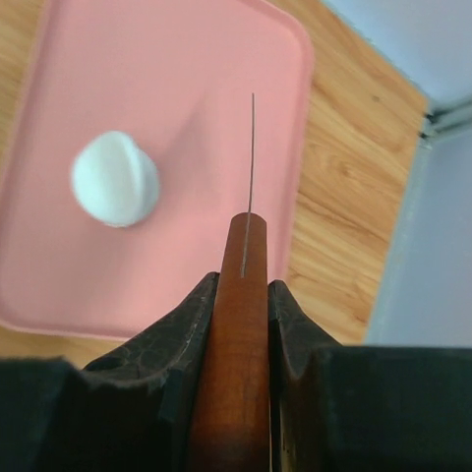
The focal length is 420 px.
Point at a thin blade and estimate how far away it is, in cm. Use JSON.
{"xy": [252, 147], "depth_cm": 36.7}
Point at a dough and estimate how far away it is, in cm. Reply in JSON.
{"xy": [115, 178], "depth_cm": 30.3}
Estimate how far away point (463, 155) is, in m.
0.503
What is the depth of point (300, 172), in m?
0.397
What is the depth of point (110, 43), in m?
0.311
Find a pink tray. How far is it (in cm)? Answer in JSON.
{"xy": [144, 59], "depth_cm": 32.4}
